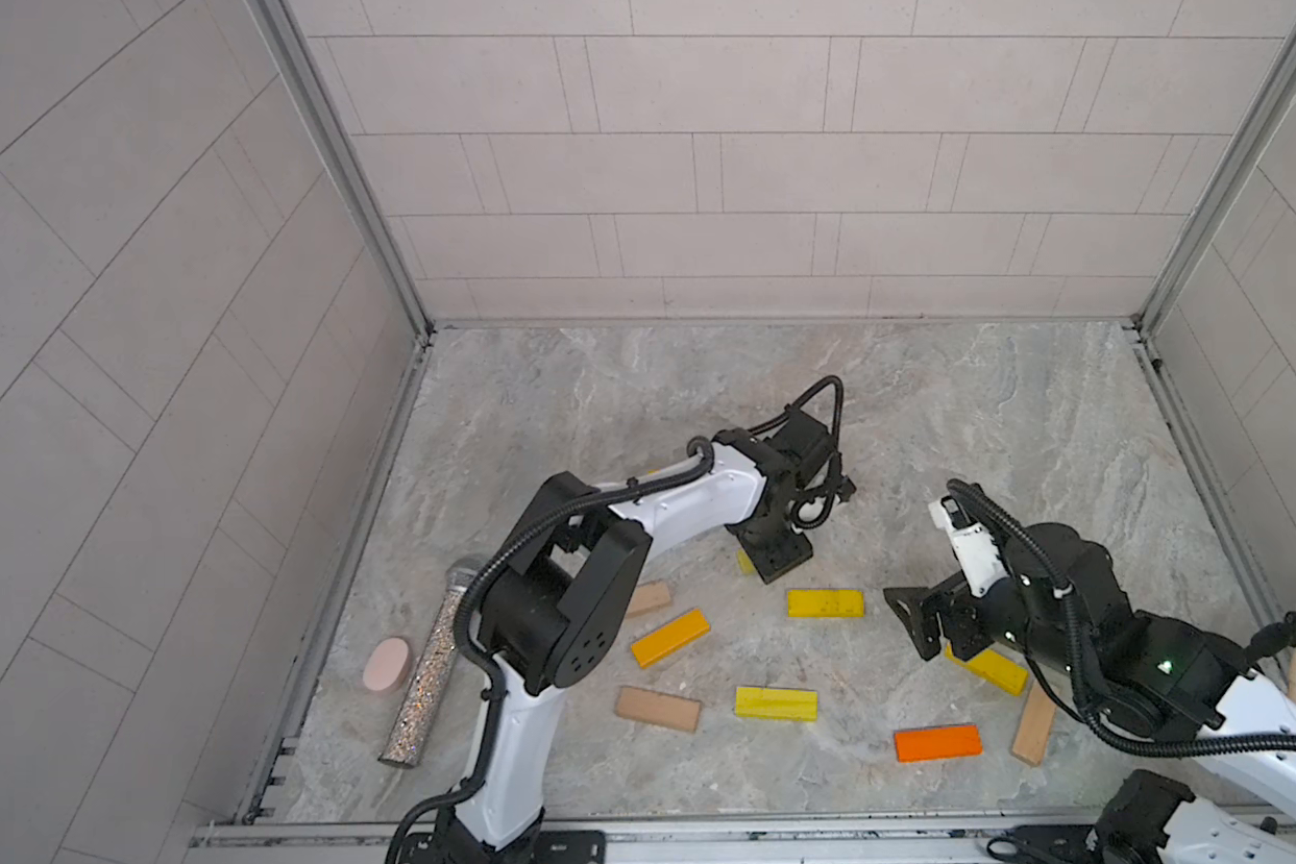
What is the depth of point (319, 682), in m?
0.864
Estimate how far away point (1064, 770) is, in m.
0.814
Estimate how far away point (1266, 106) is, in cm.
95.5
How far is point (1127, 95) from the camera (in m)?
0.983
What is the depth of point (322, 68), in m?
0.925
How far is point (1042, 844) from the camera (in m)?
0.766
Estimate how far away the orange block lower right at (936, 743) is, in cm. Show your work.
Actual span ≈ 9.8 cm
Opposite edges: (892, 748), (981, 738)
Span in the image = √((981 - 892)² + (748 - 738)²) = 90 px
Focal length ≈ 770 px
Distance = focal length · actual span / span in the image = 770 · 9.8 / 90 = 83.8 cm
